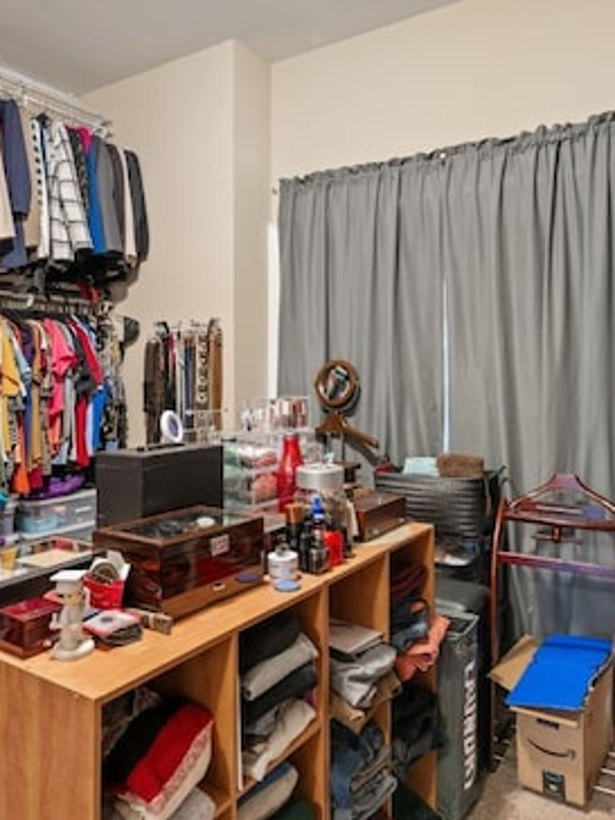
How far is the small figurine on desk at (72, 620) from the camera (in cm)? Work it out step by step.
Endpoints: (71, 569), (73, 658)
Physical size ≈ 14.4 cm
Size in the image = √((73 − 71)² + (658 − 569)²) = 89 px
Focal length ≈ 670 px
Depth = focal length × physical size ÷ size in the image = 670 × 14.4 ÷ 89 = 108.4 cm
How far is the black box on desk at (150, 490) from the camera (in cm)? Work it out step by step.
Endpoints: (95, 490), (224, 477)
Physical size ≈ 28.4 cm
Size in the image = √((224 − 95)² + (490 − 477)²) = 130 px
Depth = focal length × physical size ÷ size in the image = 670 × 28.4 ÷ 130 = 146.4 cm
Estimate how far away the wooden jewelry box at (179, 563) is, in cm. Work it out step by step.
Endpoints: (100, 550), (255, 515)
Physical size ≈ 30.8 cm
Size in the image = √((255 − 100)² + (550 − 515)²) = 159 px
Depth = focal length × physical size ÷ size in the image = 670 × 30.8 ÷ 159 = 129.8 cm
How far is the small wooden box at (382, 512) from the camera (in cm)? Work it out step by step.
Endpoints: (355, 515), (406, 515)
Physical size ≈ 14.3 cm
Size in the image = 406 − 355 = 51 px
Depth = focal length × physical size ÷ size in the image = 670 × 14.3 ÷ 51 = 187.9 cm
